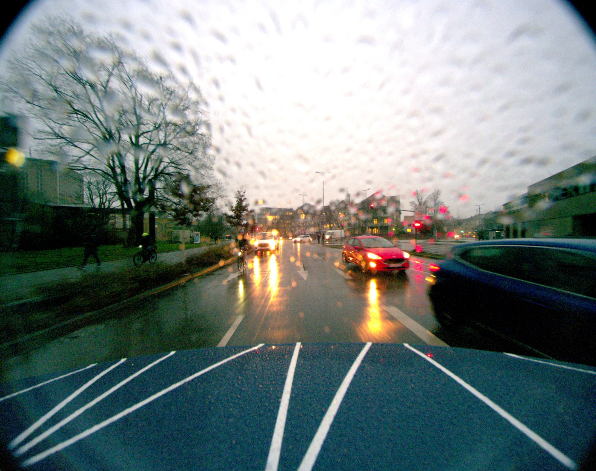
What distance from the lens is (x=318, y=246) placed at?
1065 inches

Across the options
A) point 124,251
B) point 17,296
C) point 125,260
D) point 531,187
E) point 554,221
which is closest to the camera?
point 17,296

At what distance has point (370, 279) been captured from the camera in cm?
755

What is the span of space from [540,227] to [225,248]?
3569 centimetres

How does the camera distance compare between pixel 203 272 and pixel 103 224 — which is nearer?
pixel 203 272

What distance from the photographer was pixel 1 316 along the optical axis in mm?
3569

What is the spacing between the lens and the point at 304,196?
56634mm

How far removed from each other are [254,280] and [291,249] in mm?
15709

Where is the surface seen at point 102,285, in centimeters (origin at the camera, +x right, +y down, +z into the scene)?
(-523, 126, 557)

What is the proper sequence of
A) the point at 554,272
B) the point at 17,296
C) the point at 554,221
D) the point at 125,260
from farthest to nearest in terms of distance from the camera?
1. the point at 554,221
2. the point at 125,260
3. the point at 17,296
4. the point at 554,272

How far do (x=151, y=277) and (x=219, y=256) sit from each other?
6506 mm

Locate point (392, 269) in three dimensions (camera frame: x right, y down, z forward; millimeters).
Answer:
(3326, 1115, 7427)

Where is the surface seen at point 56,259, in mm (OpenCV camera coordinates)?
(-13778, 1226, 11875)

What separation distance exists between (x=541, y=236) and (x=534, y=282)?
33.4 m

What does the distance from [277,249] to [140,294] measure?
55.0ft

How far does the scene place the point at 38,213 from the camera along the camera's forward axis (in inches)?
856

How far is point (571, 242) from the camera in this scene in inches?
780

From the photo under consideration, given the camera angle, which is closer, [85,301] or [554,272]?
[554,272]

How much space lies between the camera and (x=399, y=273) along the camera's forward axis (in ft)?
24.3

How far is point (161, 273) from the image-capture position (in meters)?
7.28

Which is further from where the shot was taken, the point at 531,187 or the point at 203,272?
the point at 531,187

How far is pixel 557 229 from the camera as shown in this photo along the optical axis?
71.9ft

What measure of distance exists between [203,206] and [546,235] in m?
35.3
